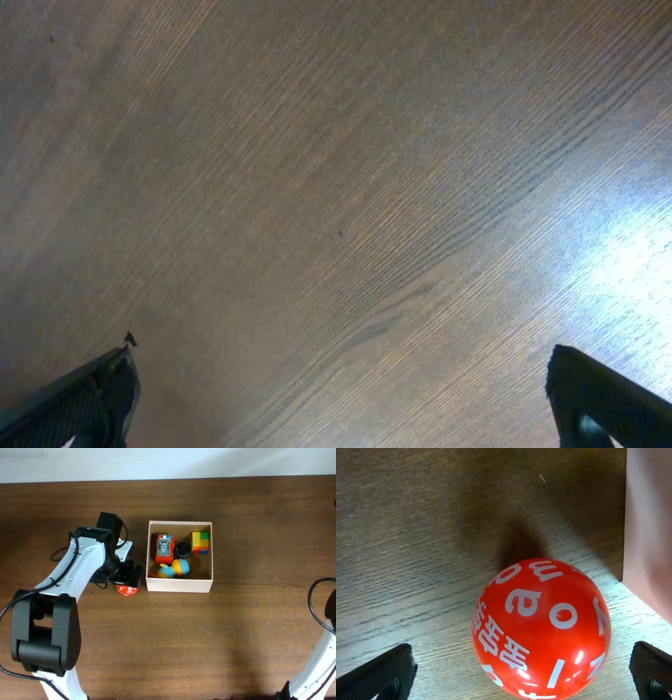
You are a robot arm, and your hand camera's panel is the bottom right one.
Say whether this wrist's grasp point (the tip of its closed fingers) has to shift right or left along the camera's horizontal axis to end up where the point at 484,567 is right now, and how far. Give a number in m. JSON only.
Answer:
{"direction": "left", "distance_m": 0.019}

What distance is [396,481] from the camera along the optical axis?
0.114 meters

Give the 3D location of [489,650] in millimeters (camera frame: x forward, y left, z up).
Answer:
(86, 5, -29)

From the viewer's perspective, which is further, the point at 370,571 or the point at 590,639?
the point at 370,571

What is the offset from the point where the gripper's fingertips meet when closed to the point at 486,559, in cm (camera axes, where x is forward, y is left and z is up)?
(3.6, 1.7, 4.2)

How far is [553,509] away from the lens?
0.121m

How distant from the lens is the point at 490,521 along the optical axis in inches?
4.83

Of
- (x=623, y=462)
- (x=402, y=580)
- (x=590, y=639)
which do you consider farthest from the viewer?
(x=402, y=580)

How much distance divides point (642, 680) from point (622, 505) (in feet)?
0.294

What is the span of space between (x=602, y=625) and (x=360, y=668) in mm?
83

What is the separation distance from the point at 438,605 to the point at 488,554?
0.147 feet

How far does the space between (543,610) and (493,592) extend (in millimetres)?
22

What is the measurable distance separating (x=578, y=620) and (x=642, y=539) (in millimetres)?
63

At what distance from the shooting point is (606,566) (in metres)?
0.135

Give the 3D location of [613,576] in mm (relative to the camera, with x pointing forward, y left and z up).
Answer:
(138, -69, -2)

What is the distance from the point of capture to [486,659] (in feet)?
0.289

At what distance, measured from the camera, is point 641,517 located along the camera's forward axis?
0.107 meters

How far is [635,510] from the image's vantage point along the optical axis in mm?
112

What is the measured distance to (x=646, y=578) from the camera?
110 millimetres

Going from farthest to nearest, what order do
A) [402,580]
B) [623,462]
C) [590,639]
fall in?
1. [402,580]
2. [623,462]
3. [590,639]

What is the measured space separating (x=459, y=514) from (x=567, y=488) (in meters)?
0.058

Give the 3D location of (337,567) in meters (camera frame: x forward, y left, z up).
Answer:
(0.130, 0.089, 0.003)

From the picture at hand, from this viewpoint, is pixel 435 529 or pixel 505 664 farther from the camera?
pixel 435 529

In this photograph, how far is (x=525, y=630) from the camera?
7.9 cm

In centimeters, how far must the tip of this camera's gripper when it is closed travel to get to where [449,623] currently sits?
6.6

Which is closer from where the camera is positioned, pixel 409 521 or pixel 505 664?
pixel 505 664

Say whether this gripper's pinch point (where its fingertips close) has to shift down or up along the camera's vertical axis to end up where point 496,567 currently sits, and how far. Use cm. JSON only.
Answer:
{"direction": "up", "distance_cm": 3.8}
